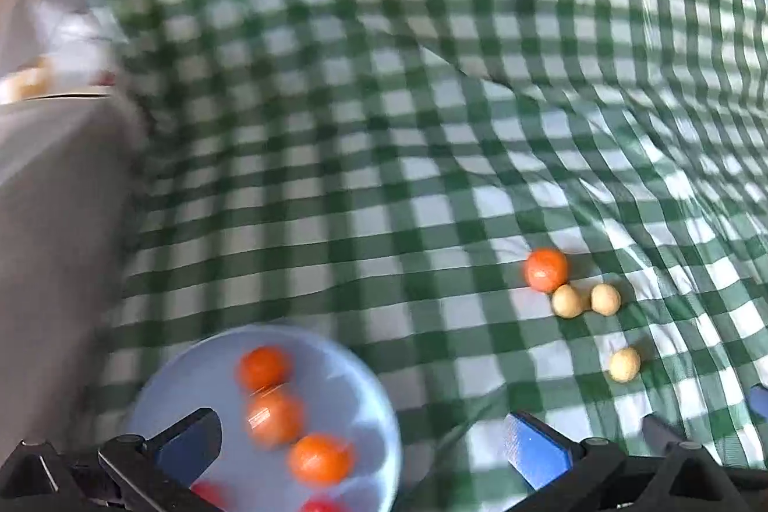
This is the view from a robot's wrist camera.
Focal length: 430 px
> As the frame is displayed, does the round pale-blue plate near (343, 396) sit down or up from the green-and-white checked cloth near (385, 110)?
Down
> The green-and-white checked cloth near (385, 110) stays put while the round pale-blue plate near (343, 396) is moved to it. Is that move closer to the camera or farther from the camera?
Farther
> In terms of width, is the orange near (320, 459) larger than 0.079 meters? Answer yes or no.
No
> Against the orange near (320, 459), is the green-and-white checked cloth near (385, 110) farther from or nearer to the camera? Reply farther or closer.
Farther
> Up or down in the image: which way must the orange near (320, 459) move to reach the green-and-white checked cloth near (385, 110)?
Up
